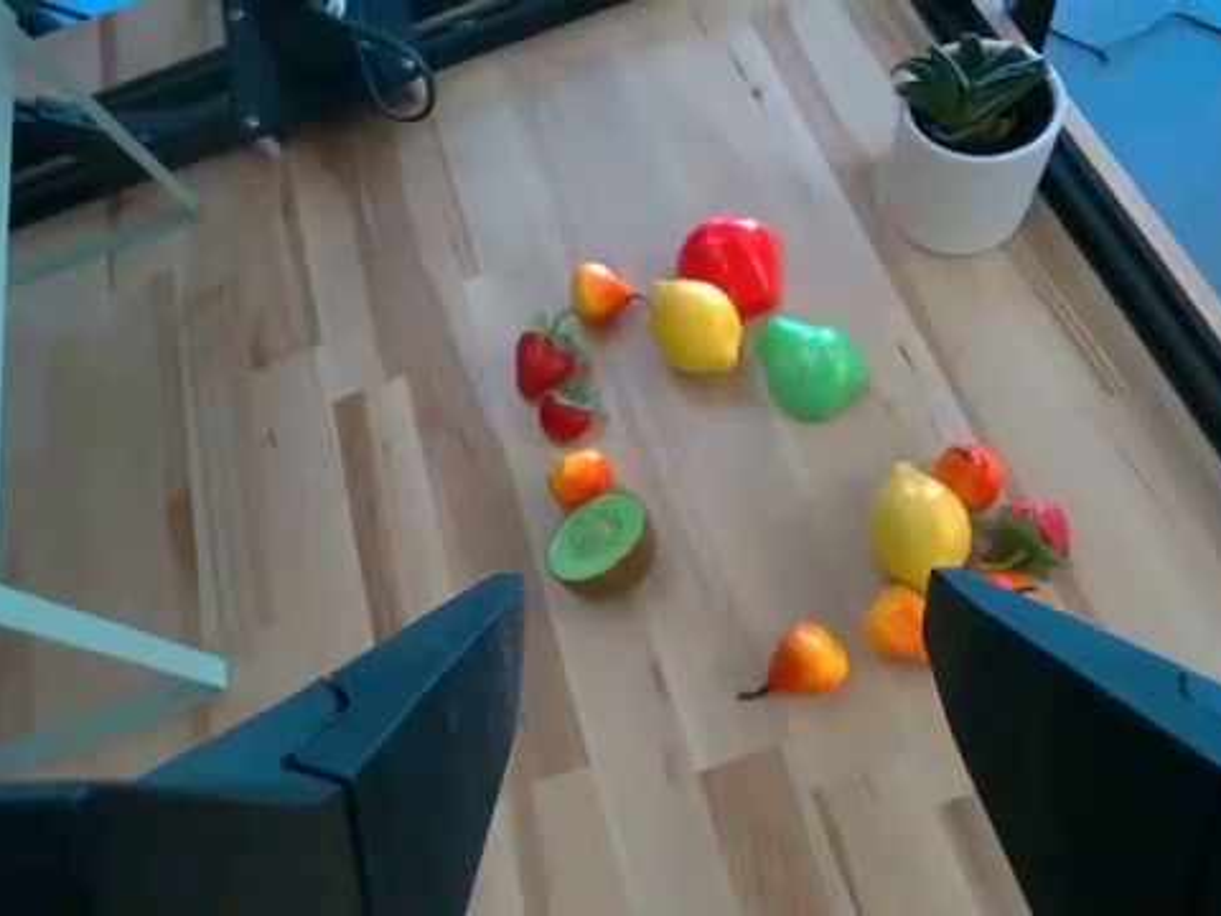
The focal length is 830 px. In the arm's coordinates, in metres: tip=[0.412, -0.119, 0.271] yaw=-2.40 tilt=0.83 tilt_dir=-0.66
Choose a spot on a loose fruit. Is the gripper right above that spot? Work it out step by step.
Loose fruit: at (812, 372)
Spot straight below the gripper: (805, 780)
Offset right in the picture ≈ 0.018 m
Offset up in the picture ≈ 0.186 m
Picture right, in the arm's axes = (cos(yaw), sin(yaw)) = (cos(-2.40), sin(-2.40)) = (-0.737, -0.675)
Picture up, in the arm's axes = (-sin(yaw), cos(yaw)) = (0.675, -0.737)
Move = offset right · picture right + offset up · picture up = 0.018 · (-0.737, -0.675) + 0.186 · (0.675, -0.737) = (0.112, -0.149) m
New position = tip + move = (0.412, -0.119) + (0.112, -0.149) = (0.524, -0.268) m
Distance to move = √(0.112² + (-0.149)²) = 0.186 m
Lined up (within 0.02 m)? 0.186 ≥ 0.02, so no
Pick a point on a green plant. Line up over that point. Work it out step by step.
Green plant: at (975, 133)
Spot straight below the gripper: (805, 780)
Offset right in the picture ≈ 0.103 m
Offset up in the picture ≈ 0.273 m
Picture right, in the arm's axes = (cos(yaw), sin(yaw)) = (cos(-2.40), sin(-2.40)) = (-0.737, -0.675)
Picture up, in the arm's axes = (-sin(yaw), cos(yaw)) = (0.675, -0.737)
Move = offset right · picture right + offset up · picture up = 0.103 · (-0.737, -0.675) + 0.273 · (0.675, -0.737) = (0.108, -0.271) m
New position = tip + move = (0.412, -0.119) + (0.108, -0.271) = (0.520, -0.390) m
Distance to move = √(0.108² + (-0.271)²) = 0.292 m
Already lined up (within 0.02 m)? 0.292 ≥ 0.02, so no
